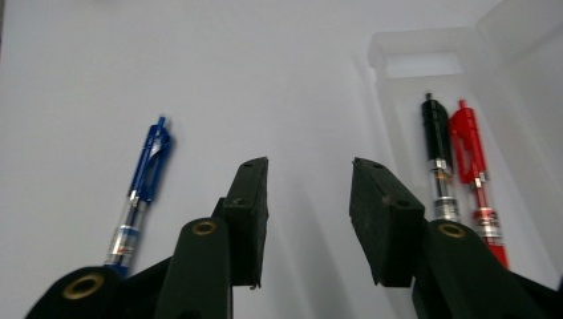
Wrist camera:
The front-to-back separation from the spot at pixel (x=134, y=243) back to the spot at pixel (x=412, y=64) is 55 mm.
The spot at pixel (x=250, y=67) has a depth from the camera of 218 mm.
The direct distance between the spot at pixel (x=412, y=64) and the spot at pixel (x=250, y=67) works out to 122 mm.
